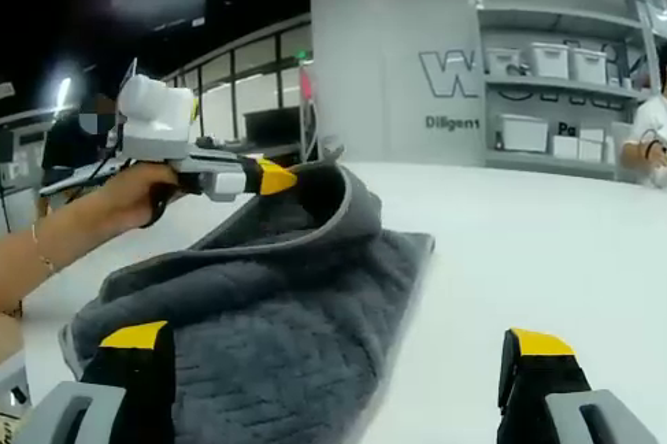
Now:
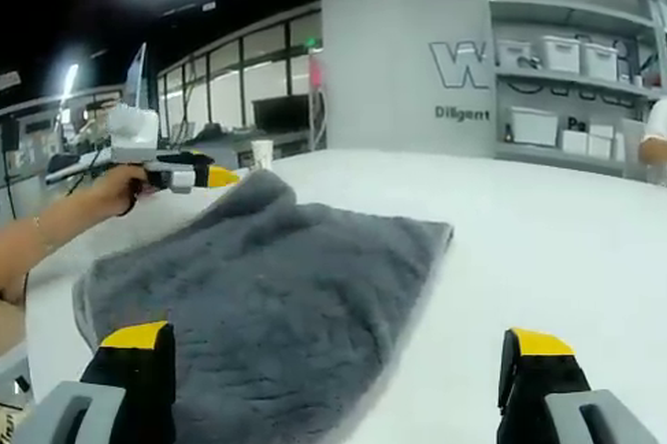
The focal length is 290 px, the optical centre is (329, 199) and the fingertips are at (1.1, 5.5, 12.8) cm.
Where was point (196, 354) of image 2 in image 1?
[189, 380]
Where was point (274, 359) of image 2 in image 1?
[269, 380]
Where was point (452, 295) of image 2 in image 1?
[441, 305]
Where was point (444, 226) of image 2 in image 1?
[426, 237]
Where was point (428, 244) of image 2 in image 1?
[411, 256]
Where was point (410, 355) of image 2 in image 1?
[403, 368]
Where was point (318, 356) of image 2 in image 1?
[312, 375]
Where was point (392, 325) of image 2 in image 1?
[382, 339]
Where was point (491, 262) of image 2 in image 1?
[476, 271]
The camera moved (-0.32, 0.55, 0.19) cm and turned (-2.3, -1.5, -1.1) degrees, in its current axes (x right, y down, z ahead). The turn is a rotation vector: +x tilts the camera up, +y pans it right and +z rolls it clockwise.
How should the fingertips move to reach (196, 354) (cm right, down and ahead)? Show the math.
Same point in image 1: (189, 380)
Lens distortion: too large to triangulate
Estimated depth ≈ 16.6 cm
Right of the camera ≈ -9.3 cm
Down from the camera ≈ 10.8 cm
Offset = (right, down, depth) − fingertips = (-9.3, 10.8, 16.6) − (1.1, 5.5, 12.8) = (-10.4, 5.3, 3.8) cm
Is that point where the fingertips would close? no
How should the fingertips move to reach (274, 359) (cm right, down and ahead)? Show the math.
Same point in image 1: (269, 380)
Lens distortion: too large to triangulate
Estimated depth ≈ 16.7 cm
Right of the camera ≈ -3.6 cm
Down from the camera ≈ 10.5 cm
Offset = (right, down, depth) − fingertips = (-3.6, 10.5, 16.7) − (1.1, 5.5, 12.8) = (-4.7, 5.0, 3.9) cm
Is that point where the fingertips would close? no
